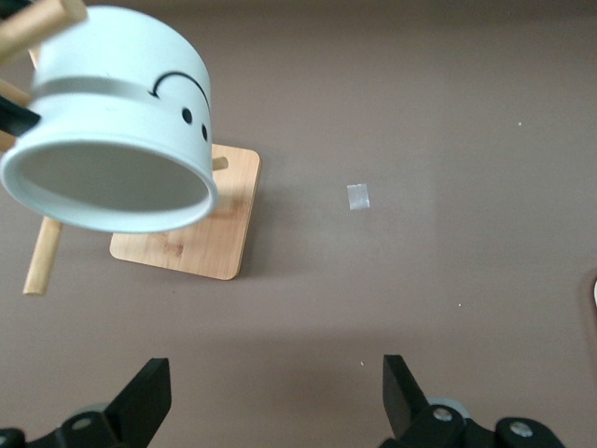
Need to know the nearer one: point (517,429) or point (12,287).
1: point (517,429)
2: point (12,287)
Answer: 1: point (517,429)
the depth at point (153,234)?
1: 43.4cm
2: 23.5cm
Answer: 1: 43.4cm
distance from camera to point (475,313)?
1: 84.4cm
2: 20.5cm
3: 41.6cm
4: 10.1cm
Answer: 3: 41.6cm
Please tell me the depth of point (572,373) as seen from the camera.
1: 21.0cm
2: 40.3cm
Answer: 2: 40.3cm
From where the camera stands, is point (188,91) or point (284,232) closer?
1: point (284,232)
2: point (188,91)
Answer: 2: point (188,91)
